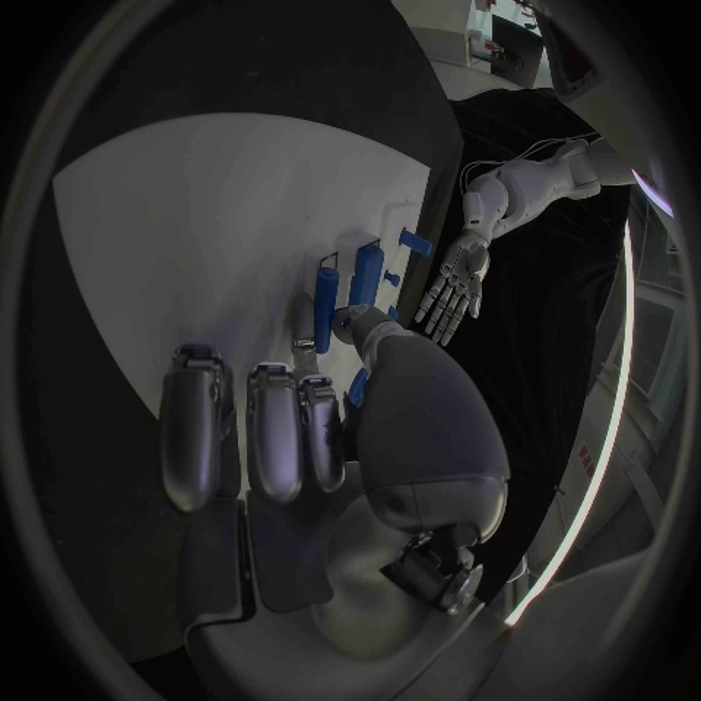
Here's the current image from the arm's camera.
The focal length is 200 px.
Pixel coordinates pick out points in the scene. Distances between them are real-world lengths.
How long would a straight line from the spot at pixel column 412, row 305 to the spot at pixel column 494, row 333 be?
around 380 millimetres

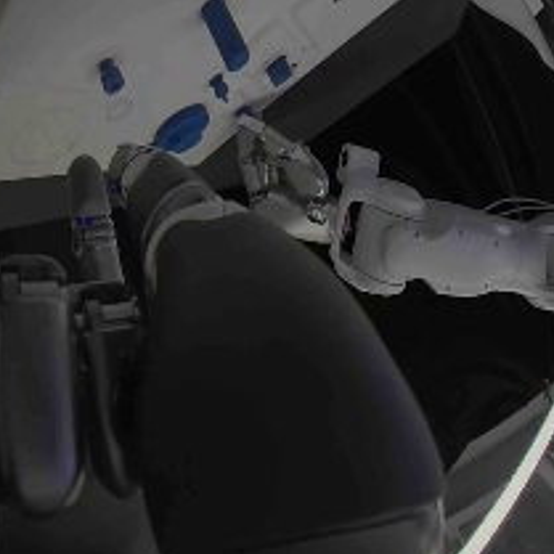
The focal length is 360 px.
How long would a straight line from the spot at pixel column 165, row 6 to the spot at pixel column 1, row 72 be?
around 92 millimetres

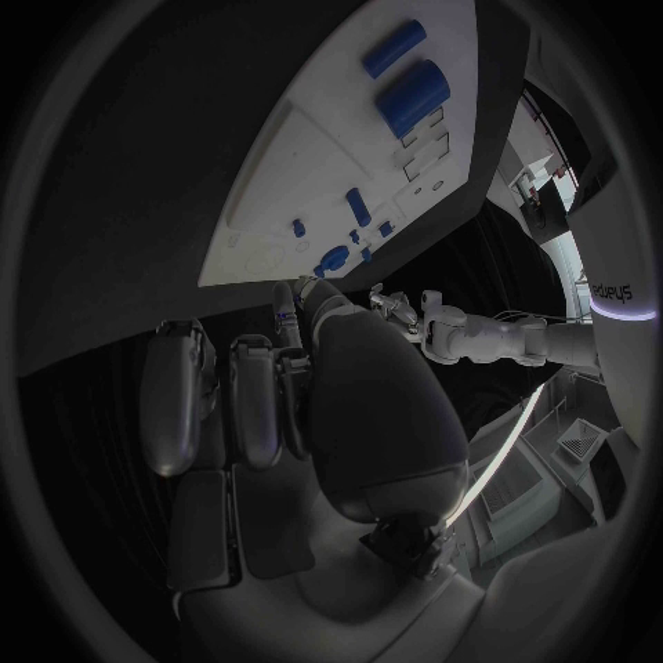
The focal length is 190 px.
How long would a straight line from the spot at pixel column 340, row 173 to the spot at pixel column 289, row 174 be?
around 56 millimetres

